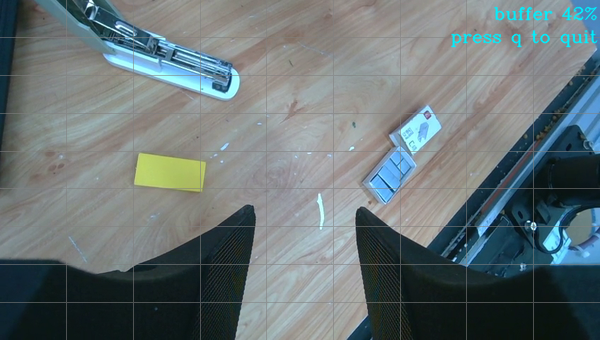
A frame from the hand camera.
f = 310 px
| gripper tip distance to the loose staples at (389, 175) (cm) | 18 |
